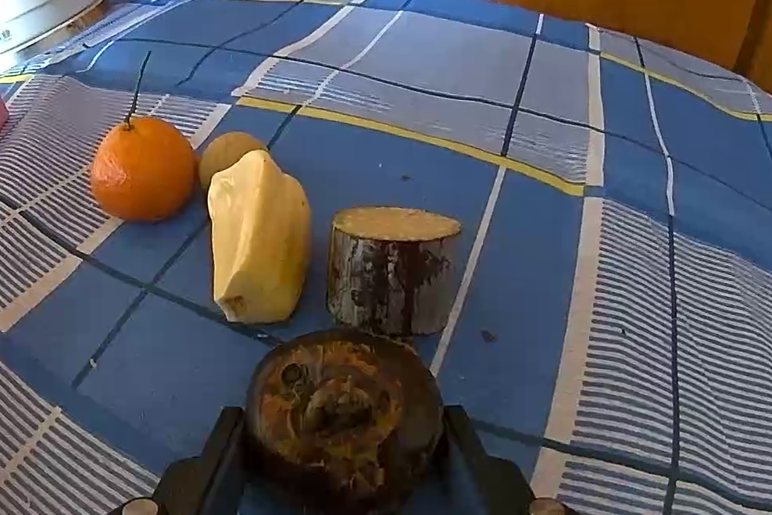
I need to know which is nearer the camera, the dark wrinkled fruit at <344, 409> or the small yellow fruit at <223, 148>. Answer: dark wrinkled fruit
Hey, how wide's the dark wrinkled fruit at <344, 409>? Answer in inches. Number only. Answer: 1.8
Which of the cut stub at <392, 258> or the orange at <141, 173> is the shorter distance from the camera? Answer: cut stub
